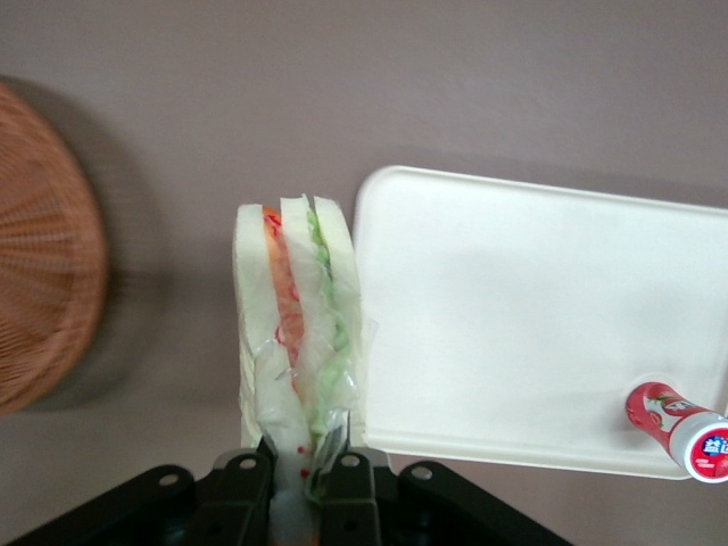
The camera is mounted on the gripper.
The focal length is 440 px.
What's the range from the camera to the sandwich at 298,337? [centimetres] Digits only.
14.7
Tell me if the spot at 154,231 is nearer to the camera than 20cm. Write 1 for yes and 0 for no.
0
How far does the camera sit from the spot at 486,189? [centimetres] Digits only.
38.2
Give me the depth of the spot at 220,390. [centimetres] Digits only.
41.8
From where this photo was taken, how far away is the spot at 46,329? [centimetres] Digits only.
38.7
